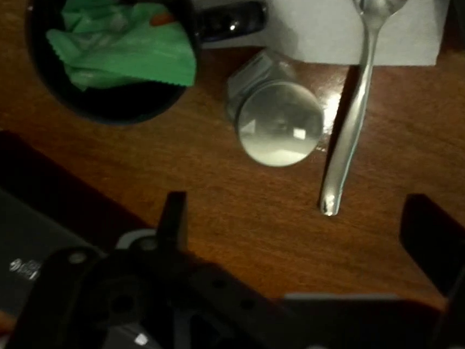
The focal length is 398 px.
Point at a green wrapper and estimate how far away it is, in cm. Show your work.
Location: (127, 54)
Edge pixels: (47, 40), (187, 35)
Span in pixels = √((187 − 47)² + (40 − 35)²) = 140 px
Physical span ≈ 7.1 cm
Depth = focal length × physical span / span in pixels = 398 × 7.1 / 140 = 20.2 cm
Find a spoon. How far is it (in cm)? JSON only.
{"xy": [353, 113], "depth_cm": 29.1}
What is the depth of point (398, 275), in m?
0.345
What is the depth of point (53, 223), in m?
0.255
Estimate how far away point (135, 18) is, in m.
0.204
